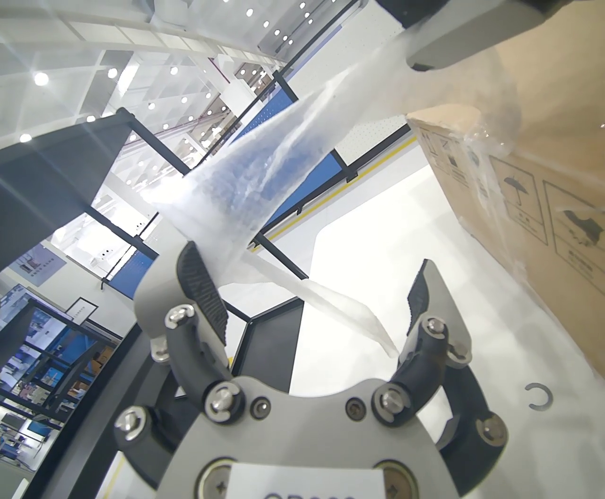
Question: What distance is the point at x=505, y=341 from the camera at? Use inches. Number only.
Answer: 7.2

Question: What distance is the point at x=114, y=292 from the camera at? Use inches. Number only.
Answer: 135.3

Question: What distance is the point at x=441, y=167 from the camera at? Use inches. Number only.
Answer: 8.7

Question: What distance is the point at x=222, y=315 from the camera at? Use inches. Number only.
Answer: 4.1

